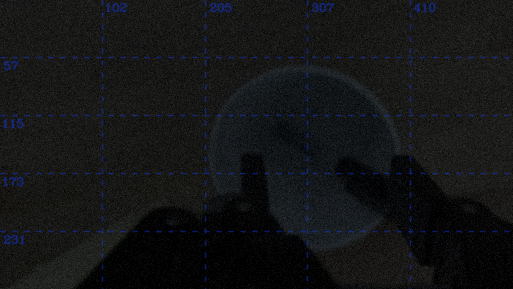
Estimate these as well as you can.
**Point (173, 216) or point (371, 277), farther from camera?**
That would be point (371, 277).

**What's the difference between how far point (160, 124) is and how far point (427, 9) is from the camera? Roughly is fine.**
It's 6 centimeters deeper.

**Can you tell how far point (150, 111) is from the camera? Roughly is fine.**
Roughly 35 centimeters.

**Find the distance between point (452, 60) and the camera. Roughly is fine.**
29 centimeters, roughly.

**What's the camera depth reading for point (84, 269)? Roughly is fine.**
Depth: 32 centimeters.

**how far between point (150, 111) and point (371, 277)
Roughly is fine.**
That's roughly 20 centimeters.

